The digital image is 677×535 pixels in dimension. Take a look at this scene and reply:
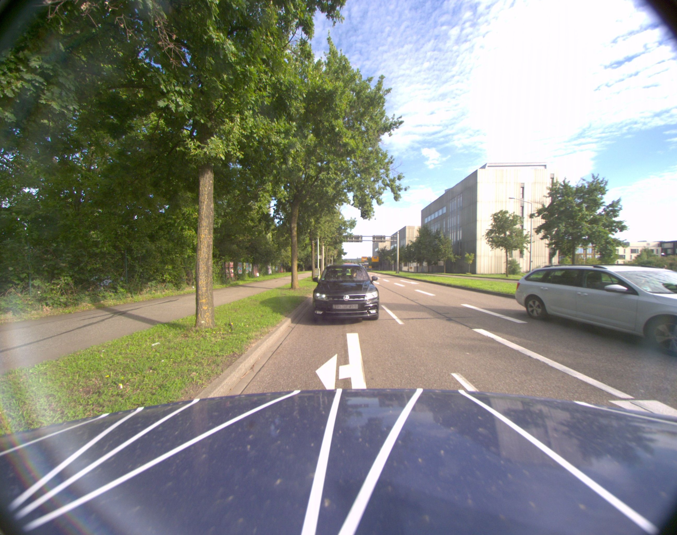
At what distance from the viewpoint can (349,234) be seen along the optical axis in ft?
109

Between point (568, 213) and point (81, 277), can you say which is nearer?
point (81, 277)

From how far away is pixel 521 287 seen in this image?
23.1 ft

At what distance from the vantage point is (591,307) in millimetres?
4903

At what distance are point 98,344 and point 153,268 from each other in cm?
617

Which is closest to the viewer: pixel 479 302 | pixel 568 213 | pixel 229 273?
pixel 479 302

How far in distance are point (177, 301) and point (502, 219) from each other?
3851 cm

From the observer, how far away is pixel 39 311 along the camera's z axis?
20.5 ft

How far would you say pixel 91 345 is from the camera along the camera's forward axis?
15.5 feet

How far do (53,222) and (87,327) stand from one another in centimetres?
590

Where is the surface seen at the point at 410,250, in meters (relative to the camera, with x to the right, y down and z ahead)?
(21.84, -5.96, 73.06)

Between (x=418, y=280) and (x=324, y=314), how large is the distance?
2011cm

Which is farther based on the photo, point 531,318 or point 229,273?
point 229,273

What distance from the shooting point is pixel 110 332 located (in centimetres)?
553

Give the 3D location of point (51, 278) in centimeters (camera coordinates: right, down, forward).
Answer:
(-809, 23, 667)

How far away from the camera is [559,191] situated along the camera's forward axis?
79.1 feet

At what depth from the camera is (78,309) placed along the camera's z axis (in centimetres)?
713

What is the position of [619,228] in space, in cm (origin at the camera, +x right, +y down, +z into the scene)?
(2475, -369, 2106)

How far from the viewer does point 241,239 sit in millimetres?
22536

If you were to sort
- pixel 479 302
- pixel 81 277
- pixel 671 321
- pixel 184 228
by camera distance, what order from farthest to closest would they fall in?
pixel 184 228
pixel 479 302
pixel 81 277
pixel 671 321

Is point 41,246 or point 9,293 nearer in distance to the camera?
point 9,293

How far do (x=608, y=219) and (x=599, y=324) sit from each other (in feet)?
90.3

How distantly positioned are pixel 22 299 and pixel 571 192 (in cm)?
3660
